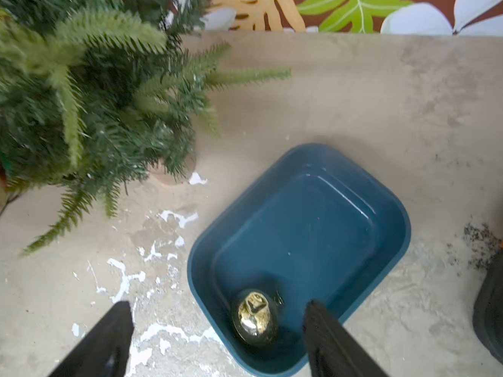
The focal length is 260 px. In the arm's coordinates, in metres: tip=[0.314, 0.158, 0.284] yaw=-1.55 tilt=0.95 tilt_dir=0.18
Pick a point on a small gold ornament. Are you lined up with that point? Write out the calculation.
Small gold ornament: at (255, 318)
Going straight down, the gripper lands at: (259, 312)
Error right in the picture ≈ -0.005 m
Error up in the picture ≈ -0.006 m
Picture right, in the arm's axes = (cos(yaw), sin(yaw)) = (cos(-1.55), sin(-1.55)) = (0.021, -1.000)
Picture up, in the arm's axes = (-sin(yaw), cos(yaw)) = (1.000, 0.021)
Move = error right × picture right + error up × picture up = -0.005 × (0.021, -1.000) + (-0.006) × (1.000, 0.021) = (-0.006, 0.005) m
New position = tip + move = (0.314, 0.158) + (-0.006, 0.005) = (0.308, 0.163) m
Length of the move = √((-0.006)² + 0.005²) = 0.008 m
Lined up (within 0.02 m)? 0.008 < 0.02, so yes
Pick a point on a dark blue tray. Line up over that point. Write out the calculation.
Dark blue tray: at (306, 219)
Going straight down, the gripper lands at: (259, 312)
Error right in the picture ≈ 0.069 m
Error up in the picture ≈ 0.110 m
Picture right, in the arm's axes = (cos(yaw), sin(yaw)) = (cos(-1.55), sin(-1.55)) = (0.021, -1.000)
Picture up, in the arm's axes = (-sin(yaw), cos(yaw)) = (1.000, 0.021)
Move = error right × picture right + error up × picture up = 0.069 × (0.021, -1.000) + 0.110 × (1.000, 0.021) = (0.111, -0.067) m
New position = tip + move = (0.314, 0.158) + (0.111, -0.067) = (0.425, 0.091) m
Length of the move = √(0.111² + (-0.067)²) = 0.130 m
Lined up before moving (within 0.02 m)? 0.130 ≥ 0.02, so no
